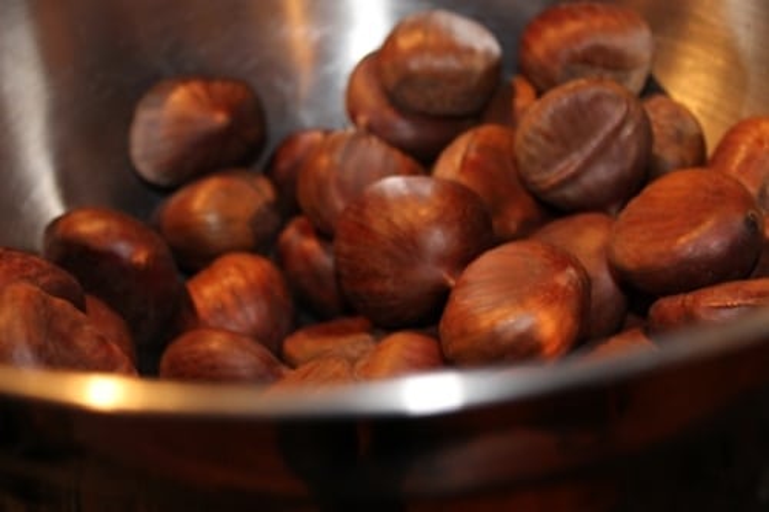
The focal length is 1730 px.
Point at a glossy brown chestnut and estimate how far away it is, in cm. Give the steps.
Position in the image: (408, 246)
Edges: (349, 303), (469, 189)
Size in the image = √((469 - 349)² + (303 - 189)²) = 166 px
Real size ≈ 3.0 cm
Depth = focal length × real size / size in the image = 1730 × 3.0 / 166 = 31.3 cm
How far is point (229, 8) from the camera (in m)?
0.380
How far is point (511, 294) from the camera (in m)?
0.287
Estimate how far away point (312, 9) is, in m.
0.386
